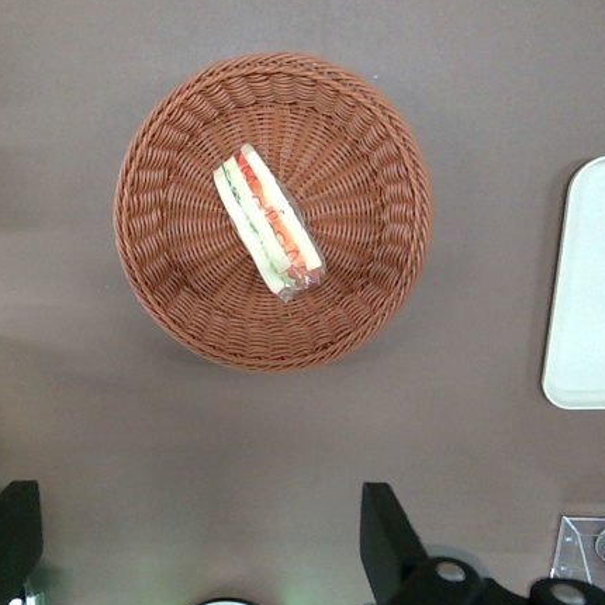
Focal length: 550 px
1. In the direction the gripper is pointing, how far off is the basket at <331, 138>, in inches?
About 15 inches.
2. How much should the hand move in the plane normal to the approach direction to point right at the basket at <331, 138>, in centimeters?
Right 10 centimeters, up 16 centimeters.
